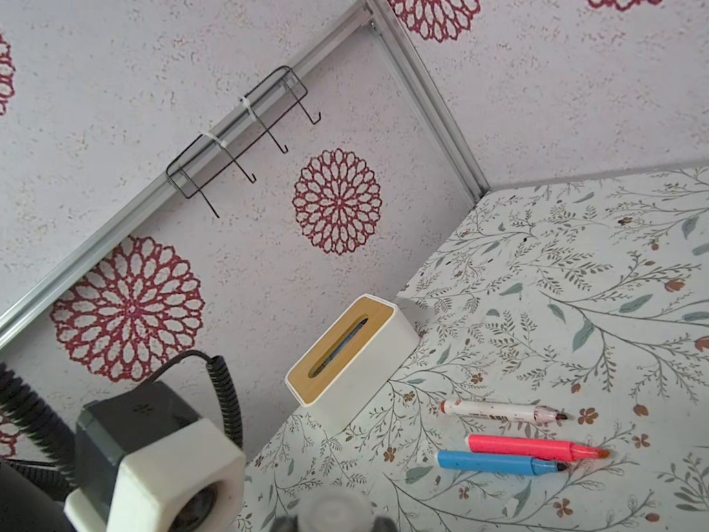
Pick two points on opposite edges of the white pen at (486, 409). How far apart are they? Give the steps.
Real size: about 12.3 cm
Endpoints: (440, 405), (567, 417)
Size in pixels = sqrt((567 - 440)^2 + (417 - 405)^2) = 128 px
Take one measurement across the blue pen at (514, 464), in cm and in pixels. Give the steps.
Real size: about 11.5 cm
Endpoints: (438, 459), (567, 468)
Size in pixels = sqrt((567 - 438)^2 + (468 - 459)^2) = 129 px
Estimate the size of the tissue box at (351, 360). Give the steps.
Real size: about 17.5 cm
Endpoints: (305, 411), (399, 309)
Size in pixels = sqrt((399 - 305)^2 + (411 - 309)^2) = 139 px
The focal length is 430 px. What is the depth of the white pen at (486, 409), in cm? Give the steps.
Depth = focal length * real size / size in pixels = 430 * 12.3 / 128 = 41.3 cm
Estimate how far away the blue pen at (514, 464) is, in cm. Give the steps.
Depth = focal length * real size / size in pixels = 430 * 11.5 / 129 = 38.3 cm
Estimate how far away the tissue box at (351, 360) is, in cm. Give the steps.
Depth = focal length * real size / size in pixels = 430 * 17.5 / 139 = 54.1 cm
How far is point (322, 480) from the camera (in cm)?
53.2
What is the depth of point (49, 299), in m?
0.584
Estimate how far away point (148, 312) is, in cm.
66.2
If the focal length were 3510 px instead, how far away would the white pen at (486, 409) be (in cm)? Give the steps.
Depth = focal length * real size / size in pixels = 3510 * 12.3 / 128 = 337.3 cm
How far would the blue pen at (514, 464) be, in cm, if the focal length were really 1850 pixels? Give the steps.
Depth = focal length * real size / size in pixels = 1850 * 11.5 / 129 = 164.9 cm
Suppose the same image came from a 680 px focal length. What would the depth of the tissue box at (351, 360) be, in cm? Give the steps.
Depth = focal length * real size / size in pixels = 680 * 17.5 / 139 = 85.6 cm
